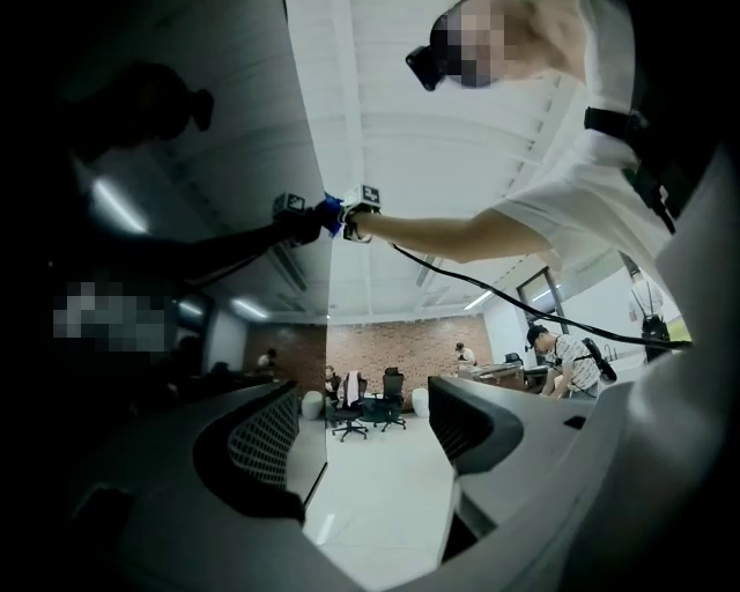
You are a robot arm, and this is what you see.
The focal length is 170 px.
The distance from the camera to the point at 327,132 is 112.1 cm.
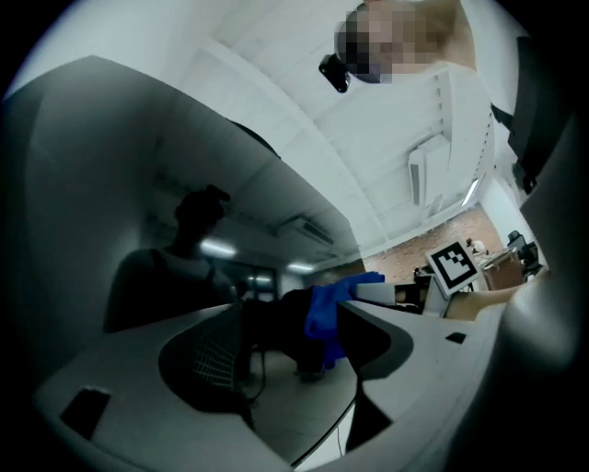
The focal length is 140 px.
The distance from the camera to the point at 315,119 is 128.4 cm.
